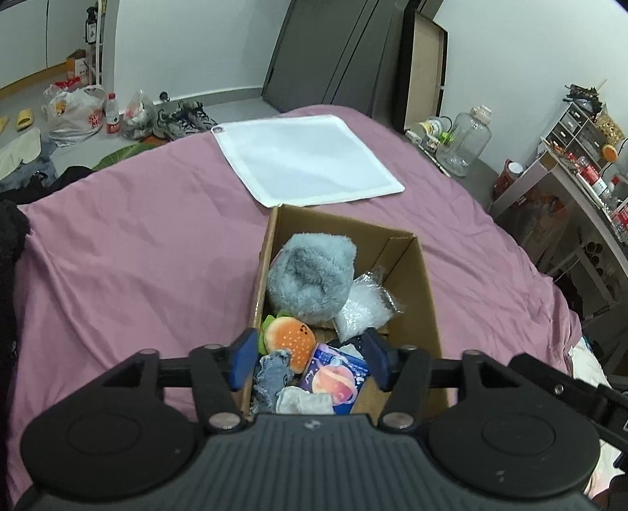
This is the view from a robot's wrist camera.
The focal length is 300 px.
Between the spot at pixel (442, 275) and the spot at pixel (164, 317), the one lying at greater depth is the spot at pixel (442, 275).
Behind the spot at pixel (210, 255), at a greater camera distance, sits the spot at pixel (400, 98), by 445 millimeters.
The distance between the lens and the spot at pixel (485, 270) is 478 millimeters.
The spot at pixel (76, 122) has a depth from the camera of 861 millimeters.
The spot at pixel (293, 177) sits 453 millimeters from the camera.
